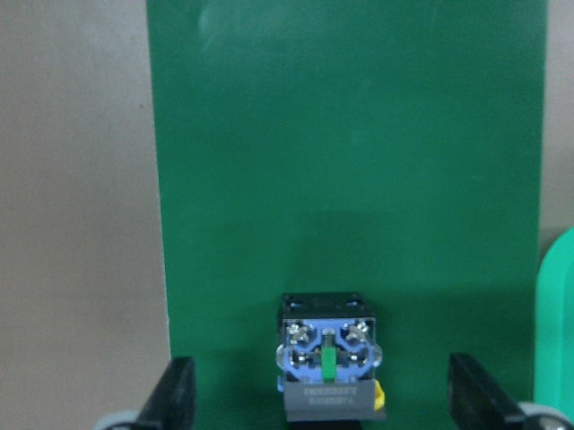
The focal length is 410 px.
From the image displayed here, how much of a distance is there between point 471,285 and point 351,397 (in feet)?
0.22

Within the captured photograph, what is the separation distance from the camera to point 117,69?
222mm

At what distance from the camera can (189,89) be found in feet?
0.50

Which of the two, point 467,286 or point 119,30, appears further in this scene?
point 119,30

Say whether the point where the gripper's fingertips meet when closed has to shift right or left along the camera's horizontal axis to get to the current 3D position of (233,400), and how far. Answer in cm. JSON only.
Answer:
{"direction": "left", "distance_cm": 3.5}

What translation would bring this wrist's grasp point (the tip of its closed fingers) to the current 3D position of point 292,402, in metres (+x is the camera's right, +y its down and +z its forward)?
(-0.011, 0.017, 0.008)

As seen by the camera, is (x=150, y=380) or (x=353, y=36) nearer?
(x=353, y=36)

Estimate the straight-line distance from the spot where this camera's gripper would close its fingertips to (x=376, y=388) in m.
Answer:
0.03

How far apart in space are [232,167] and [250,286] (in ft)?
0.15

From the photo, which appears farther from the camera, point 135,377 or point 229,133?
point 135,377

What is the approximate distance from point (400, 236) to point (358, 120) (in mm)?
47

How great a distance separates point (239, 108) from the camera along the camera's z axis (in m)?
0.15

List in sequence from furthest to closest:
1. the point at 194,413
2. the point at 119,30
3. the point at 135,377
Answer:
the point at 135,377 > the point at 119,30 > the point at 194,413

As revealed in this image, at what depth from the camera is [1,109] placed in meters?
0.23

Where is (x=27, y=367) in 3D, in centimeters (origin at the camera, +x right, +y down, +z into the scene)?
(-15.7, 9.2, 24.4)

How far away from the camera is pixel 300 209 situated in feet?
0.52

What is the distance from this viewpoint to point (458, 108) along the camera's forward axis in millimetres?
155

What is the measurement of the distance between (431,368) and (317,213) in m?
0.08

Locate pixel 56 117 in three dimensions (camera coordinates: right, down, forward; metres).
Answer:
(-0.129, -0.052, 0.225)

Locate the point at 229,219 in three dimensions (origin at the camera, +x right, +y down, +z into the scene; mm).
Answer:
(-24, 3, 159)

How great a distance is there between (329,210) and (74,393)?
20.0 cm

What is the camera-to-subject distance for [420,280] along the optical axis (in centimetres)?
16.3

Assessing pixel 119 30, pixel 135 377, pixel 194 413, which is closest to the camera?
pixel 194 413

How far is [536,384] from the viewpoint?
0.22 metres

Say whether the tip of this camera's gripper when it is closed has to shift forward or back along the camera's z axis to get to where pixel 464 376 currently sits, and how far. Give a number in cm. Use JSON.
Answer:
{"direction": "back", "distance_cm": 2.7}

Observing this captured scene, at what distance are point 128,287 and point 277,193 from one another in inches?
5.06

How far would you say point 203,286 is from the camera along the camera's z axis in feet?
0.53
